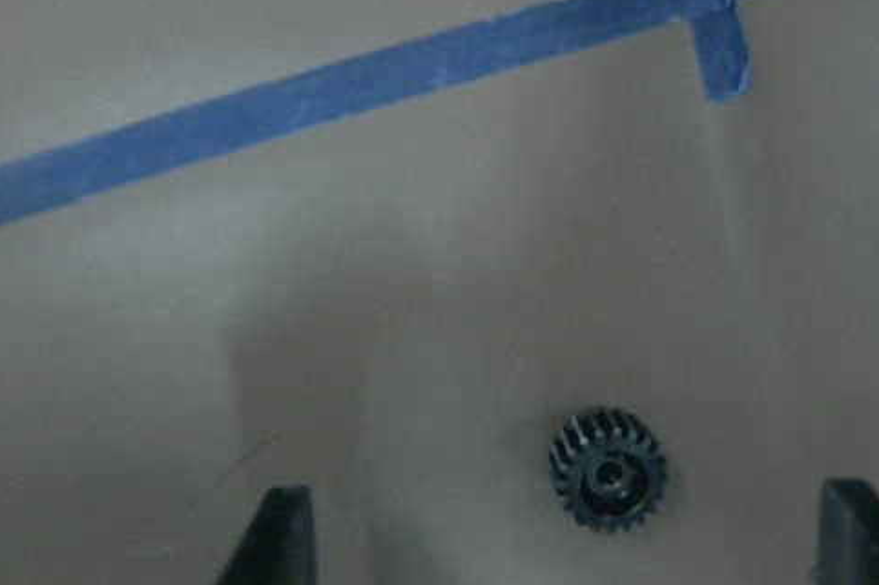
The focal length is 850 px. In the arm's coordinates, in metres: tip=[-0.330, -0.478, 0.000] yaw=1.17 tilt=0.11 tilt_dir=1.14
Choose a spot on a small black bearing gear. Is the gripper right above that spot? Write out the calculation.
Small black bearing gear: pixel (608, 471)
Where the gripper would land: (556, 490)
Gap right in the image ~ 0.011 m
Gap up in the image ~ 0.002 m
Image right, in the arm's axes = (cos(yaw), sin(yaw)) = (cos(1.17), sin(1.17)) = (0.390, 0.921)
Image up, in the arm's axes = (-sin(yaw), cos(yaw)) = (-0.921, 0.390)
Move = gap right * image right + gap up * image up = 0.011 * (0.390, 0.921) + 0.002 * (-0.921, 0.390) = (0.002, 0.011) m
Target = tip + move = (-0.330, -0.478) + (0.002, 0.011) = (-0.328, -0.467) m
Distance to move = sqrt(0.002**2 + 0.011**2) = 0.011 m
Lined up (within 0.02 m)? 0.011 < 0.02, so yes
